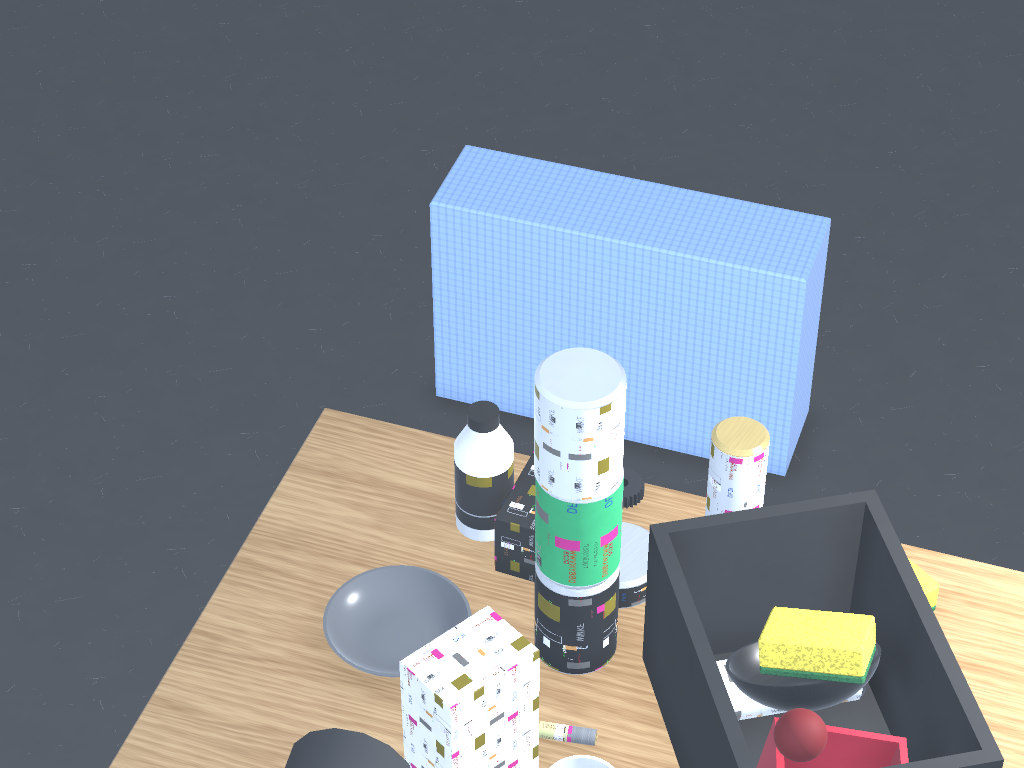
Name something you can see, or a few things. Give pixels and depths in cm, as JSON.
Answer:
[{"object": "battery", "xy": [567, 733], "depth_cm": 192.4}]

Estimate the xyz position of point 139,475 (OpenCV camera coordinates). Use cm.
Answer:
(-59.0, 14.5, 354.1)

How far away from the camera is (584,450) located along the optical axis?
1.798 meters

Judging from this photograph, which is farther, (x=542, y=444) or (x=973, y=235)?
(x=973, y=235)

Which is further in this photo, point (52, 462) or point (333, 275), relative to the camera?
point (333, 275)

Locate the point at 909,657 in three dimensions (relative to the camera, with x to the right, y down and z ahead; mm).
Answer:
(330, 227, 1854)

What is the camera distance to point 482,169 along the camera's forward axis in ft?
11.382

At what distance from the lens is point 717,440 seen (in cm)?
202.2

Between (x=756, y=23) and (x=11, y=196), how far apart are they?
1.520 meters

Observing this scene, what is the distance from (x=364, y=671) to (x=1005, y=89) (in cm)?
274.0

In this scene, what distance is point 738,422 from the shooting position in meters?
2.038

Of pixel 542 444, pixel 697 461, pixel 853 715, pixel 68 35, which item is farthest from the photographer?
pixel 68 35

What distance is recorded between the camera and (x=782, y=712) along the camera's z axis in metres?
1.936

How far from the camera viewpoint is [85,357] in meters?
3.753

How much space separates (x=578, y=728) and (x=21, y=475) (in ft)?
5.984

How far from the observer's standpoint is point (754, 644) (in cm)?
192.1

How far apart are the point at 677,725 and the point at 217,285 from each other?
215.1 cm

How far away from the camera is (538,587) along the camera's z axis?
1.942 metres
